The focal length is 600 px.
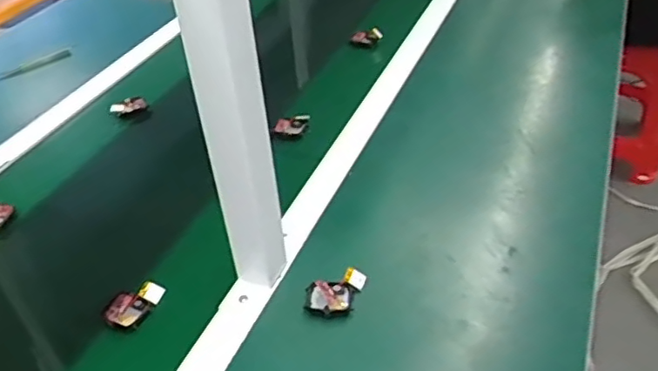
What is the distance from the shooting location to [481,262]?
61.1cm

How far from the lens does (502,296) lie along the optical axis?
0.577 metres

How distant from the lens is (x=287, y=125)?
799 mm

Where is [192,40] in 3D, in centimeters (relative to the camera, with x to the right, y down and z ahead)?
(-10.1, -10.7, 44.3)

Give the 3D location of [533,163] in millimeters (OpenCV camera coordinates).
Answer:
(243, -26, 713)

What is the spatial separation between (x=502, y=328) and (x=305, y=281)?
0.191 metres

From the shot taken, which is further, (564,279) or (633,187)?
(633,187)

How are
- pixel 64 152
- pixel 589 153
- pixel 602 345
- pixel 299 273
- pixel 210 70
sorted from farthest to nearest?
1. pixel 602 345
2. pixel 64 152
3. pixel 589 153
4. pixel 299 273
5. pixel 210 70

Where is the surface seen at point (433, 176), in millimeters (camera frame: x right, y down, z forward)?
(122, -11, 702)

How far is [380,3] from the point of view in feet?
3.898

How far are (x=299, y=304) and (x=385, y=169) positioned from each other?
0.214 metres

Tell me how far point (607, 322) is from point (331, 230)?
876 mm

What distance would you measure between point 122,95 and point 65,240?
22.9 centimetres

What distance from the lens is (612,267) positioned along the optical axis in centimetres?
135.7

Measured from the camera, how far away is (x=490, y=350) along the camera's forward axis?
534 mm

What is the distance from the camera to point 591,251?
61.6 cm

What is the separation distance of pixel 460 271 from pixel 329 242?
0.138 m

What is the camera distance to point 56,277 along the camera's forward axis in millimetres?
883

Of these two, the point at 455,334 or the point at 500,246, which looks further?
the point at 500,246

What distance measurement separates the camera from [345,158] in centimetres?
119.9

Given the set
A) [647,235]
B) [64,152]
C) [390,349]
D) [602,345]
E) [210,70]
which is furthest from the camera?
[647,235]

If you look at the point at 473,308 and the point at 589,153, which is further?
the point at 589,153

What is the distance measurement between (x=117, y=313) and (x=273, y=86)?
123.1cm
